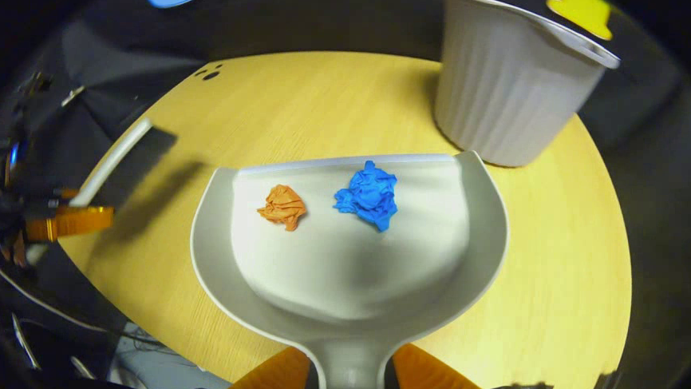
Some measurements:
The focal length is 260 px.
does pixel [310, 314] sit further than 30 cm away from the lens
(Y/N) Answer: N
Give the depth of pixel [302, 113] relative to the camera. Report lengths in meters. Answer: roughly 0.294 m
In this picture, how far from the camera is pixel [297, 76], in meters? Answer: roughly 0.360 m
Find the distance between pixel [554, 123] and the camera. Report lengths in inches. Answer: roughly 6.0 in
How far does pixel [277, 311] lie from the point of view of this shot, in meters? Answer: roughly 0.129 m
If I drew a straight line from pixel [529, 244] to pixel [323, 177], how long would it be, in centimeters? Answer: roughly 18.2 cm
